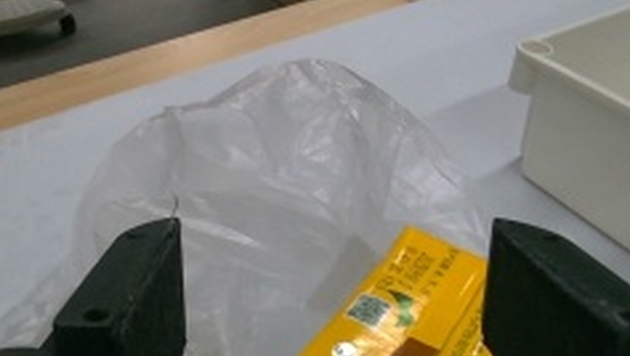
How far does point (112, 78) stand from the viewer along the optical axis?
1.572 feet

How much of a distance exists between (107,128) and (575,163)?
299 mm

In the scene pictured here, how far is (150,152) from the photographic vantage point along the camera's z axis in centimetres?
22.7

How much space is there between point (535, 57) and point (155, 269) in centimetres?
28.8

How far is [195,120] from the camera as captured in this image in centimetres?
23.0

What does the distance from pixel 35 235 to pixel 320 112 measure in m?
0.187

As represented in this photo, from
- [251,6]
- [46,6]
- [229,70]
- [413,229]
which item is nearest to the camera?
[413,229]

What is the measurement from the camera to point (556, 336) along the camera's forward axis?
80 millimetres

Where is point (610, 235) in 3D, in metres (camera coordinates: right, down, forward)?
(0.161, 0.032, 0.325)

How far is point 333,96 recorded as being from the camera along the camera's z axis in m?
0.248

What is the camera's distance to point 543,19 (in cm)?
54.7

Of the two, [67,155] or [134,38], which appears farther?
[134,38]

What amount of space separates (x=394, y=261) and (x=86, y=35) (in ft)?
6.203

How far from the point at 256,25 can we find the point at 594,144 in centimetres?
34.5

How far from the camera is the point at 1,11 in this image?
168.8cm

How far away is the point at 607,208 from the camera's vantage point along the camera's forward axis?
31.9 cm

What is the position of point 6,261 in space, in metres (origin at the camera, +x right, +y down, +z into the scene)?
(-0.169, 0.045, 0.301)

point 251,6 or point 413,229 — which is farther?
point 251,6

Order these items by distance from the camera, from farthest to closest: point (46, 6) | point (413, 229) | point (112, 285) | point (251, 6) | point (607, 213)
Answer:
point (251, 6) > point (46, 6) > point (607, 213) > point (413, 229) > point (112, 285)

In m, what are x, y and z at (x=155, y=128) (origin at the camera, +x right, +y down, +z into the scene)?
(-0.064, -0.019, 0.228)

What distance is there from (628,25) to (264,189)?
280 mm

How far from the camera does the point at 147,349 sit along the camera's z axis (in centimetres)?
7.5
